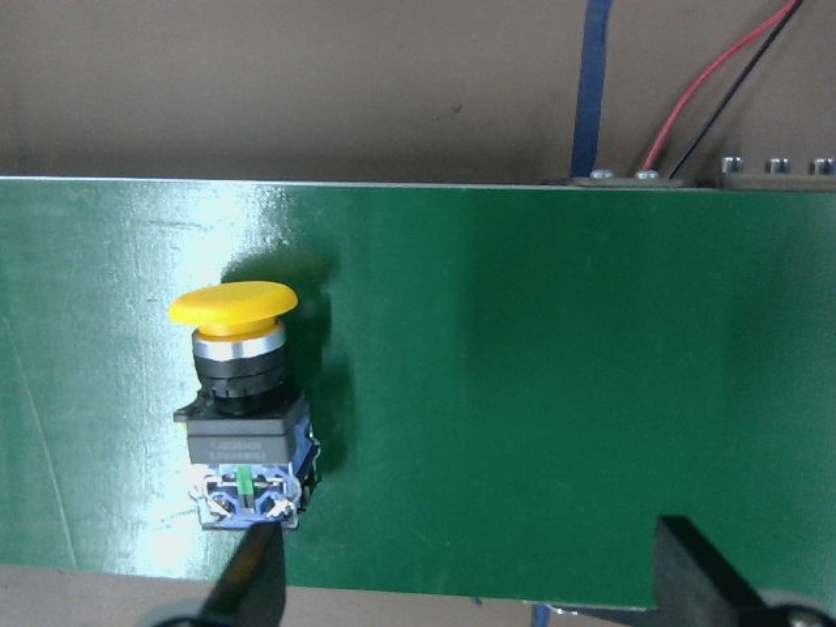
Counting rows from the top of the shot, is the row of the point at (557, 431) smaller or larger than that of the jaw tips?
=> smaller
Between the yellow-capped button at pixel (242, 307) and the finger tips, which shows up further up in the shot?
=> the yellow-capped button at pixel (242, 307)
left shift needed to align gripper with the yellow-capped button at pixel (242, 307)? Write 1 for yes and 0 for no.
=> 1
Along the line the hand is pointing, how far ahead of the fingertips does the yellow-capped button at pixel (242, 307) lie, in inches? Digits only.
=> 1.2
